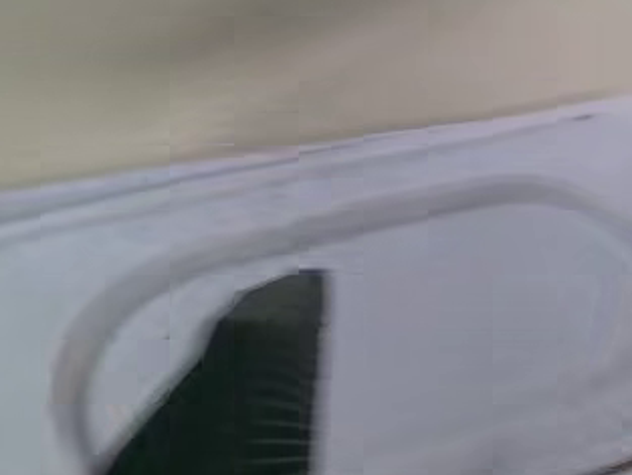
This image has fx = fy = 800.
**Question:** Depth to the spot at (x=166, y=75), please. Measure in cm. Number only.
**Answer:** 20.9

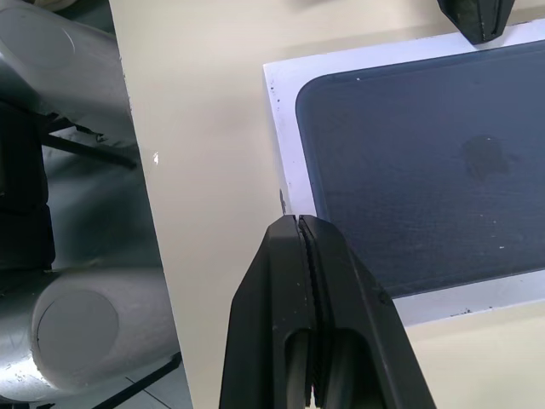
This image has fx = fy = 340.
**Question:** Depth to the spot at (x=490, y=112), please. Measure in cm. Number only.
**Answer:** 11.0

